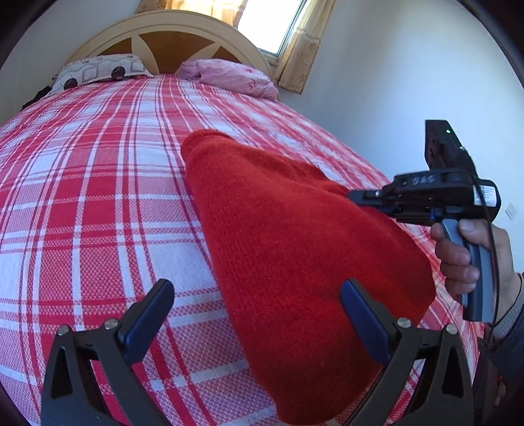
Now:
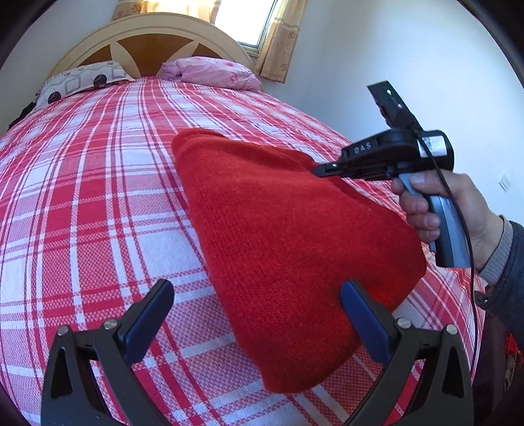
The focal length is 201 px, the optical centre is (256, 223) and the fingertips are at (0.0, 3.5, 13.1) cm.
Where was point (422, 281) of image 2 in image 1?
[430, 311]
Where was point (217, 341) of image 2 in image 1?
[230, 367]
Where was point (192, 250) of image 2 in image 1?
[206, 267]
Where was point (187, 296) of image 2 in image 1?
[200, 318]
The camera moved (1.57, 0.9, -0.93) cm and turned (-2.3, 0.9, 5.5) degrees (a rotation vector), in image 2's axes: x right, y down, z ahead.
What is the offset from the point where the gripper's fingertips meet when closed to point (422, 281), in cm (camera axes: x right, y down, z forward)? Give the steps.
Match in image 1: (430, 311)
Lens distortion: too large to triangulate
Estimated depth ≈ 18.5 cm
Right of the camera ≈ 21.7 cm
Down from the camera ≈ 7.6 cm
From the fingertips = (right, down, depth) - fingertips = (21.7, 7.6, 18.5) - (0.0, 3.5, 13.1) = (21.7, 4.1, 5.4) cm
Between the fingers? no
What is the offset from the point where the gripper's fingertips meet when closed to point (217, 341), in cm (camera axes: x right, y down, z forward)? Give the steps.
Match in image 1: (230, 367)
Lens distortion: too large to triangulate
Estimated depth ≈ 11.1 cm
Right of the camera ≈ -2.5 cm
Down from the camera ≈ 7.5 cm
From the fingertips = (right, down, depth) - fingertips = (-2.5, 7.5, 11.1) - (0.0, 3.5, 13.1) = (-2.5, 4.0, -2.0) cm
Between the fingers? no
